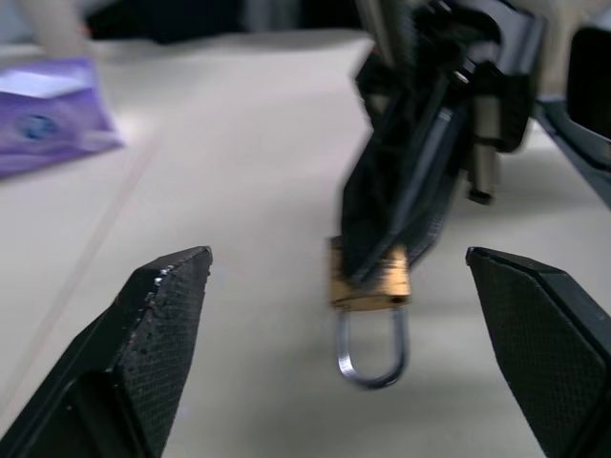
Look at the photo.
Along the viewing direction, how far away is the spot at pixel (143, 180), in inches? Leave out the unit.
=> 13.0
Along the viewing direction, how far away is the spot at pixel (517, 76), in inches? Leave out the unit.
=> 4.4
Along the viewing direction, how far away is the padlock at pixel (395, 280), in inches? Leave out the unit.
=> 4.1
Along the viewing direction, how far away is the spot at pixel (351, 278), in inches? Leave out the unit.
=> 4.1
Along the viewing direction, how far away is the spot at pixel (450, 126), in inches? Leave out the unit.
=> 4.6
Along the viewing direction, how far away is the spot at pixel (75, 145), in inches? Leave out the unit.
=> 13.7
